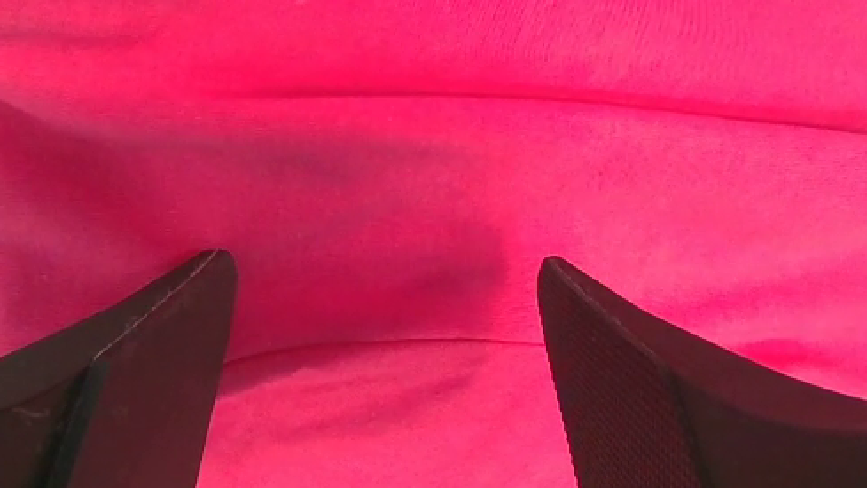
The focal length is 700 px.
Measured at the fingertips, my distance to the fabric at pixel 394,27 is 5.0 centimeters.
